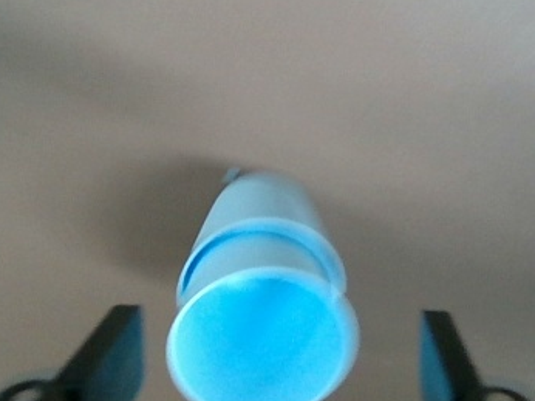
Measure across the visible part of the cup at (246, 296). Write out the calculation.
Actual size ≈ 6.8 cm
Endpoints: (177, 296), (344, 296)
Size in the image = 344 - 177 = 167 px
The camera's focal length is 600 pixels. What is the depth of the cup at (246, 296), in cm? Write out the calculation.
Depth = focal length × actual size / size in the image = 600 × 6.8 / 167 = 24.4 cm
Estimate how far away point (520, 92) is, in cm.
34.7
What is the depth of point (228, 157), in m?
0.343
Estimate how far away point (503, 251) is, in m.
0.377
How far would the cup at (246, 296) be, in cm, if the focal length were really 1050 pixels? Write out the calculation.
Depth = focal length × actual size / size in the image = 1050 × 6.8 / 167 = 42.8 cm
